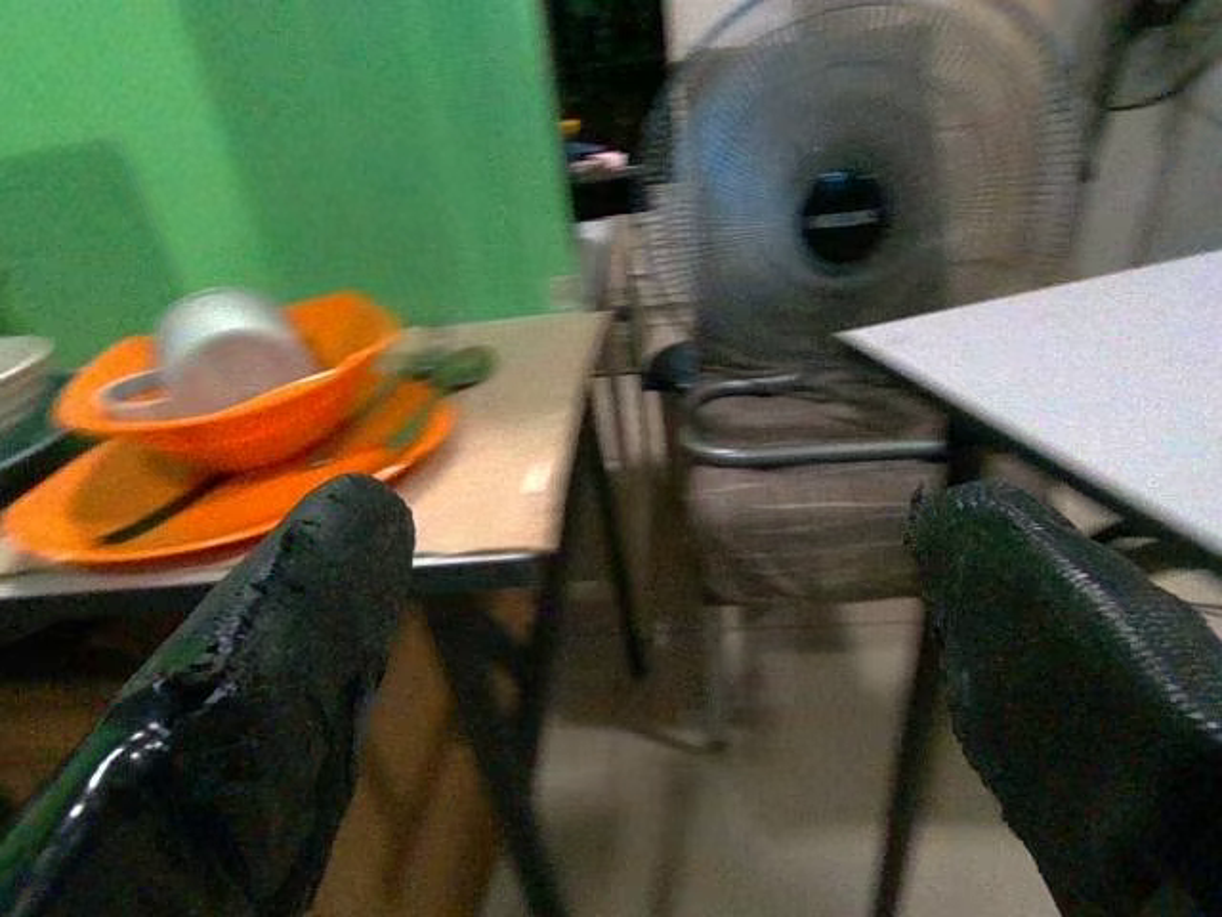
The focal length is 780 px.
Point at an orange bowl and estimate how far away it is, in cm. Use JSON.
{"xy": [346, 329], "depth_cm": 49.5}
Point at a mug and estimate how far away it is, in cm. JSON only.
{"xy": [231, 348], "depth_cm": 39.5}
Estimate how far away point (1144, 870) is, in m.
0.062
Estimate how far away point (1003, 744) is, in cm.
7.9
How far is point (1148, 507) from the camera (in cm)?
31.2
